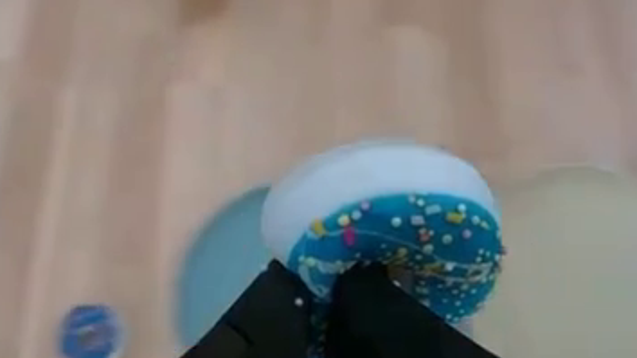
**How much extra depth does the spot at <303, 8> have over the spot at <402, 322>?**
0.453 m

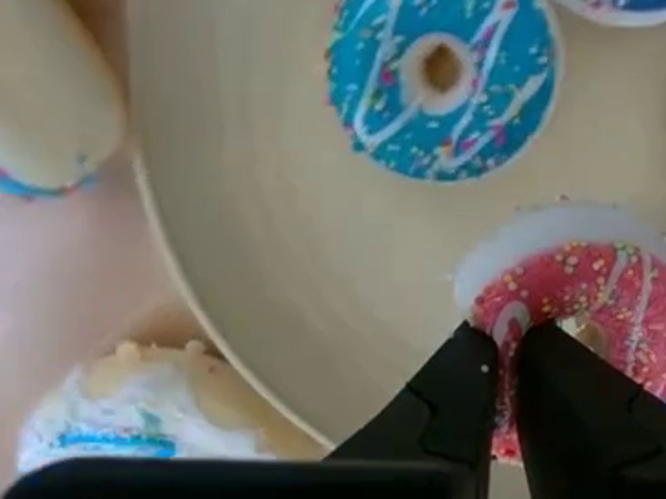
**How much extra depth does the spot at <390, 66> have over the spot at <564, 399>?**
0.050 m

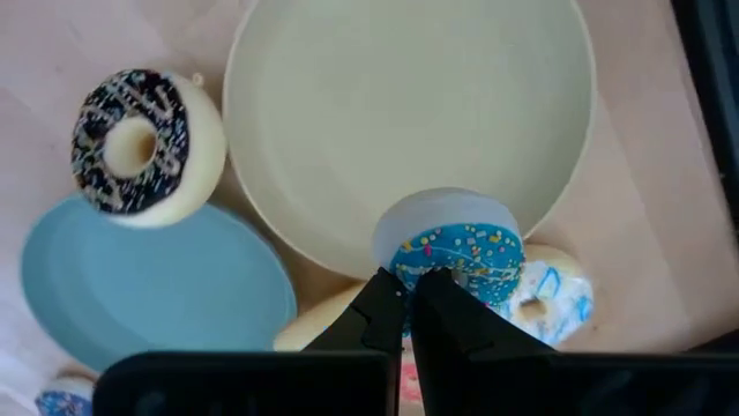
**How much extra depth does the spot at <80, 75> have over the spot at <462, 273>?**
0.112 m

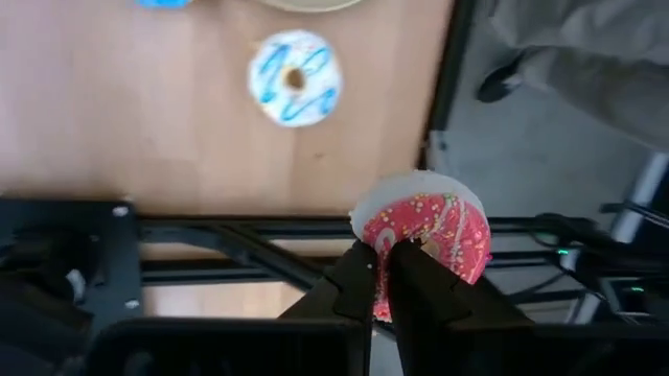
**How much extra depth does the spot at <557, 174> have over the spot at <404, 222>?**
1.387 m

